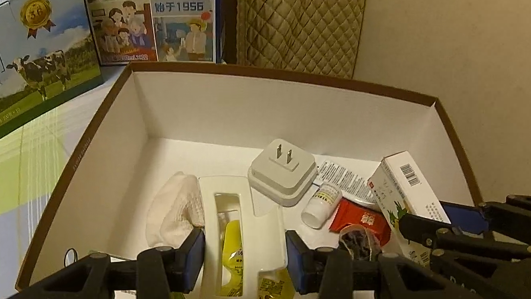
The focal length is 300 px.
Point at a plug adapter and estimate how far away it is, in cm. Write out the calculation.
Pixel: (283, 171)
Opposite edges: (258, 156), (308, 187)
Size in pixels = √((308 − 258)² + (187 − 156)²) = 59 px
Physical size ≈ 6.5 cm
Distance = focal length × physical size ÷ size in pixels = 300 × 6.5 ÷ 59 = 33.1 cm
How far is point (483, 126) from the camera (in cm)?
53.4
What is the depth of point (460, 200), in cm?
22.5
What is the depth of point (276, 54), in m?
0.627
